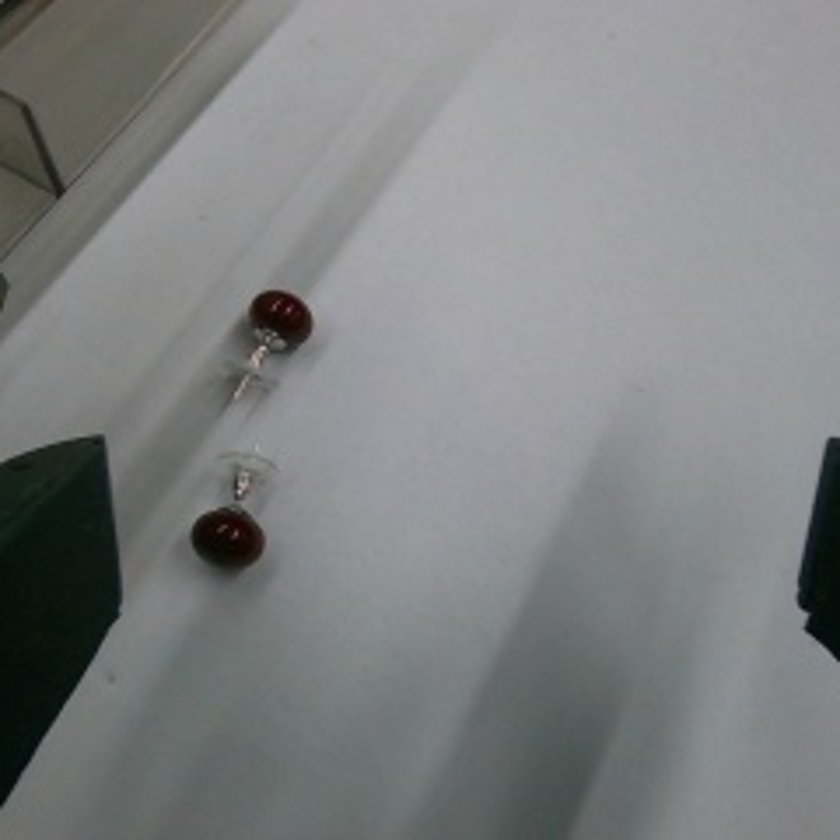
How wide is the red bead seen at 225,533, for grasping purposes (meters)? About 0.010 meters.
